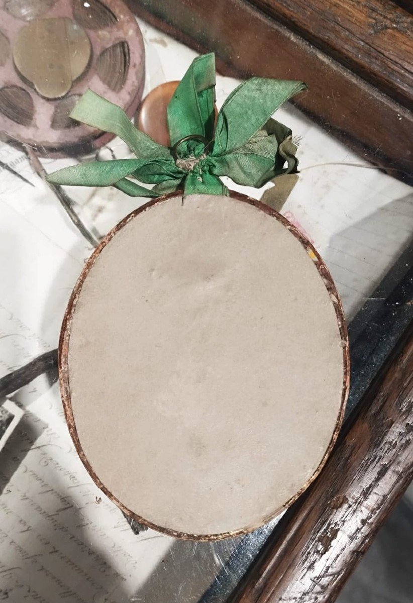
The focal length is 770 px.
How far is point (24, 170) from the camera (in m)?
0.31
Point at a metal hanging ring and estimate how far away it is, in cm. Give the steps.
Position in the image: (188, 138)
Edge pixels: (172, 151), (204, 136)
Size in pixels = √((204 - 172)² + (151 - 136)²) = 35 px
Physical size ≈ 1.2 cm
Depth = focal length · physical size / size in pixels = 770 · 1.2 / 35 = 26.4 cm
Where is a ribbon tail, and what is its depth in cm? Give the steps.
Position in the image: (115, 124)
Edge pixels: (78, 100), (169, 156)
Size in pixels = √((169 - 78)² + (156 - 100)²) = 107 px
Physical size ≈ 3.5 cm
Depth = focal length · physical size / size in pixels = 770 · 3.5 / 107 = 25.2 cm
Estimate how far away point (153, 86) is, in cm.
31.3
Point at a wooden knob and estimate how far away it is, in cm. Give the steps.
Position in the image: (157, 112)
Edge pixels: (151, 137), (167, 81)
Size in pixels = √((167 - 151)² + (137 - 81)²) = 58 px
Physical size ≈ 2.3 cm
Depth = focal length · physical size / size in pixels = 770 · 2.3 / 58 = 30.5 cm
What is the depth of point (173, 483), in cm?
25.8
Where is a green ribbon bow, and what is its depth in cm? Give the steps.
Position in the image: (193, 138)
Edge pixels: (47, 178), (284, 125)
Size in pixels = √((284 - 47)² + (178 - 125)²) = 243 px
Physical size ≈ 8.2 cm
Depth = focal length · physical size / size in pixels = 770 · 8.2 / 243 = 26.0 cm
